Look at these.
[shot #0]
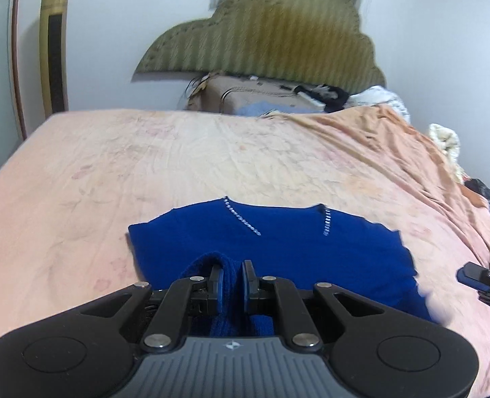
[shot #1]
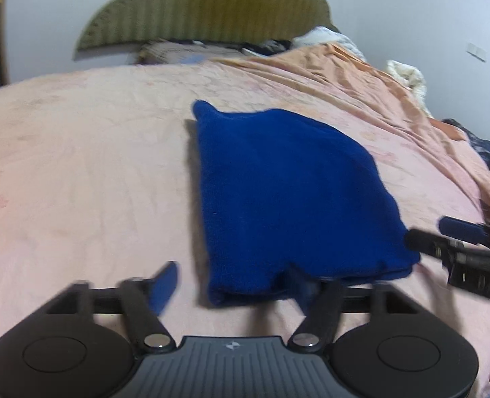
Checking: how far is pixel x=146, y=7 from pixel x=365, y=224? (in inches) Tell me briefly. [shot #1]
The distance separating pixel x=146, y=7 and pixel x=365, y=224 is roughly 57.4 inches.
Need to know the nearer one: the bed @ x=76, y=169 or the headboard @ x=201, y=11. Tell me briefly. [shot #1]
Of the bed @ x=76, y=169 and the headboard @ x=201, y=11, the shallower in depth is the bed.
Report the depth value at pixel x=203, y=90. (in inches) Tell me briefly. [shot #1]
The camera sees pixel x=203, y=90 at a depth of 18.8 inches.
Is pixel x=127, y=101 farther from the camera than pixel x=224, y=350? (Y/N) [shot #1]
Y.
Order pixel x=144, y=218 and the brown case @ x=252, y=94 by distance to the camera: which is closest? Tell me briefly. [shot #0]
For pixel x=144, y=218 versus the brown case @ x=252, y=94, closer to the camera is pixel x=144, y=218.
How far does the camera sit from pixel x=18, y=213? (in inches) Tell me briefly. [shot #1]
Pixel x=18, y=213 has a depth from the camera of 6.4 inches.
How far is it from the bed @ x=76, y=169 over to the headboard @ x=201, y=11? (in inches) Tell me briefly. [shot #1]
Taking depth into account, the bed @ x=76, y=169 and the headboard @ x=201, y=11 are 56.0 inches apart.
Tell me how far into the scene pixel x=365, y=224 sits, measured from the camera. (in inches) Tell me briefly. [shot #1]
Relative to the camera, pixel x=365, y=224 sits at a depth of 8.1 inches.
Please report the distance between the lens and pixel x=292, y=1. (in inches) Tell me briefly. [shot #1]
Pixel x=292, y=1 sits 53.2 inches from the camera.
